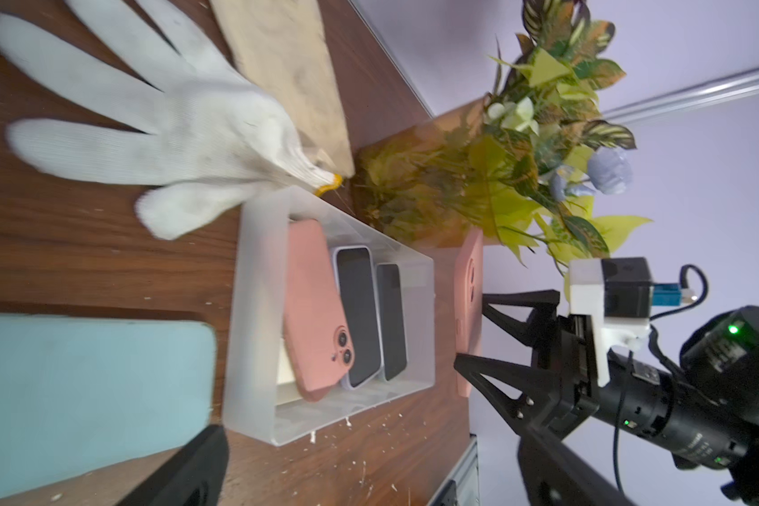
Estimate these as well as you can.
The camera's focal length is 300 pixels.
1. My fingers vs the phone at (352, 258): how far apart, left to right?
Left by 1.9 cm.
2. From the wrist camera, does the storage box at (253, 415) show up left or right of the gripper?
Left.
3. how far do the fingers have to go forward to get to the storage box
8.2 cm.
4. Please estimate how far the phone at (352, 258) lies ahead of the gripper tips along its pointing axis.
25.6 cm.
